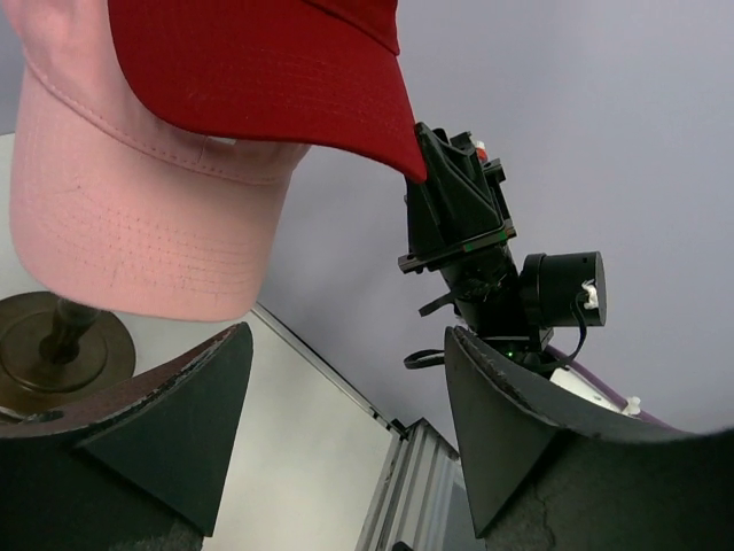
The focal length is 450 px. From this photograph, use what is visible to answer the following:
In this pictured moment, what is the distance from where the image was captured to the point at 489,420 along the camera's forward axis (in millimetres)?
97

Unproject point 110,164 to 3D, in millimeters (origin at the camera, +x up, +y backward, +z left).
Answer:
(53, -206, 117)

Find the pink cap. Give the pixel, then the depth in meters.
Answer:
(138, 218), 0.212 meters

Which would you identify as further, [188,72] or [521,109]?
[521,109]

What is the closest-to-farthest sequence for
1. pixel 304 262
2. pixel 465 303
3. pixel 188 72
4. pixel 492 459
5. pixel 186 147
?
pixel 492 459 → pixel 188 72 → pixel 186 147 → pixel 465 303 → pixel 304 262

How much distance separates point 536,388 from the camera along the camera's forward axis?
9.1cm

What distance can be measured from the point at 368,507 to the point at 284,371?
21.9 cm

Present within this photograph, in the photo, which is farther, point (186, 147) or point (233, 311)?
point (233, 311)

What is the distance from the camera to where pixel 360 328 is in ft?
2.380

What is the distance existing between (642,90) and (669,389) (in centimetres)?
39.4

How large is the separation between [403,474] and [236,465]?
0.274m

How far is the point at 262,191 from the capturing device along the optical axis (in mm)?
248

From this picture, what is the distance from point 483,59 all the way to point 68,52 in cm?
43.3

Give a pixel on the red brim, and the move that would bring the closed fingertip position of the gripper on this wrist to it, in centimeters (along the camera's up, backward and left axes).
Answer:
(264, 69), offset (11.0, -4.8, 3.9)

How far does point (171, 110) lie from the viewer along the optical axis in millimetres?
185

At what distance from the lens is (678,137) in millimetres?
476

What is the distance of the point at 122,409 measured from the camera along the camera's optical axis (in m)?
0.078

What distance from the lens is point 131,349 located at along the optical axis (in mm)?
508

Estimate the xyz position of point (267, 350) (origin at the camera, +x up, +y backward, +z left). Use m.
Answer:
(-0.102, -0.661, 0.142)
